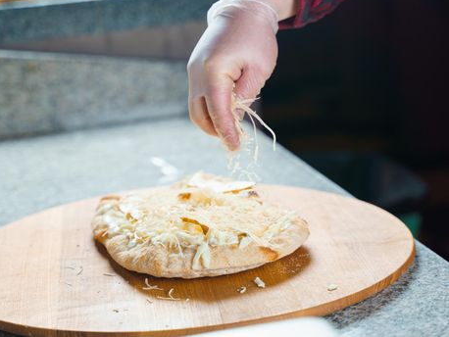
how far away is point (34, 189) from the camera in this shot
Approx. 133.8 cm.
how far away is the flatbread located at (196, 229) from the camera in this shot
Approx. 102.6 cm.
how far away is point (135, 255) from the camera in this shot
Approx. 100.7 cm.
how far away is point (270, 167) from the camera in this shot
Approx. 136.4 cm.
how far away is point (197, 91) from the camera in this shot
Approx. 108.7 cm.
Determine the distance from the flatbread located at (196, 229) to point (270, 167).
Approx. 35.6 cm.
